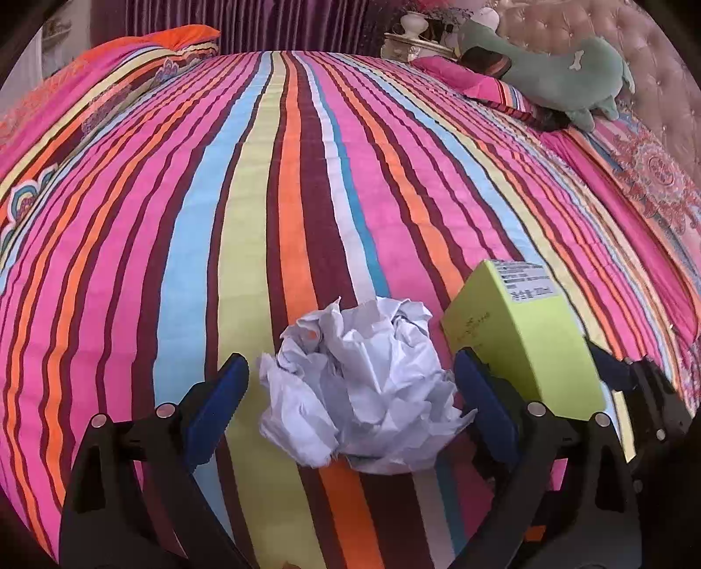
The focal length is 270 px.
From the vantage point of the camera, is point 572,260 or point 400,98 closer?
point 572,260

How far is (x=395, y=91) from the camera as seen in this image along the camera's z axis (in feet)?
1.475

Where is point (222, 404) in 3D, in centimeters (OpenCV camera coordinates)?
(-4.4, 4.2, 8.0)

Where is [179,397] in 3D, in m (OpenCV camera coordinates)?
(-0.081, 0.054, 0.101)

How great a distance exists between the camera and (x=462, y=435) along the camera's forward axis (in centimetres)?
11.1

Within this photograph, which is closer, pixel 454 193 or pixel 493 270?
pixel 493 270

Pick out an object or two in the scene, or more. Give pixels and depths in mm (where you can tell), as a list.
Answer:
- striped bedspread (306, 174): 205 mm
- lime-green box (521, 337): 85 mm
- headboard (614, 39)

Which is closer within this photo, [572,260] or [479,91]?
[572,260]

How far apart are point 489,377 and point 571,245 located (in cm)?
27.3

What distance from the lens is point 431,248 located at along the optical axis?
180 mm

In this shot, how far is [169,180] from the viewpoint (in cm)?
18.3

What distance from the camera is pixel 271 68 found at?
484 mm

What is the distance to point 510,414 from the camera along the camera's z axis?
64 millimetres

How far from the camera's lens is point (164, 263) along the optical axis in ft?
0.458

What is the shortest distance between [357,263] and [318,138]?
6.56 inches

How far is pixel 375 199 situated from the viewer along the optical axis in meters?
0.200

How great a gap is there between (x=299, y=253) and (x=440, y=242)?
99 millimetres

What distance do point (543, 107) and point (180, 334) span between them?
996 mm
